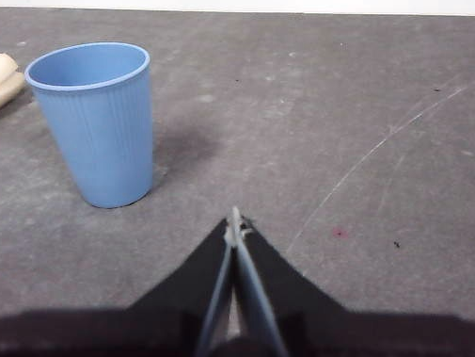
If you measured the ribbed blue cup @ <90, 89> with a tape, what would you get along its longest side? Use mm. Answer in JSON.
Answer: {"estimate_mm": 119}
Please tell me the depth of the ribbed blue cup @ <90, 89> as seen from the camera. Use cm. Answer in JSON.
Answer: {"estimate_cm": 24.7}
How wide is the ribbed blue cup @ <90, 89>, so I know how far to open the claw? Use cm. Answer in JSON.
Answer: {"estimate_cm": 6.5}
